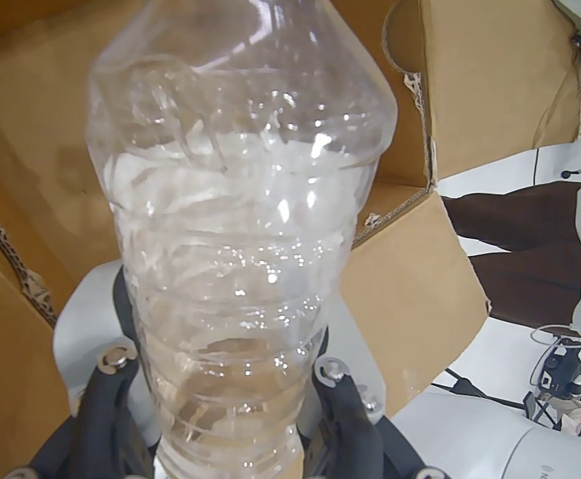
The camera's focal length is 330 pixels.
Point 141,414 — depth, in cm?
8.0
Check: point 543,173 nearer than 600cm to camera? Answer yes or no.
yes
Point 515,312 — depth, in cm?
86.8
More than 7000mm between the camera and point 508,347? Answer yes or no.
no
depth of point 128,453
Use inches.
2.5
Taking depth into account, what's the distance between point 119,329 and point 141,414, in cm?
2.6
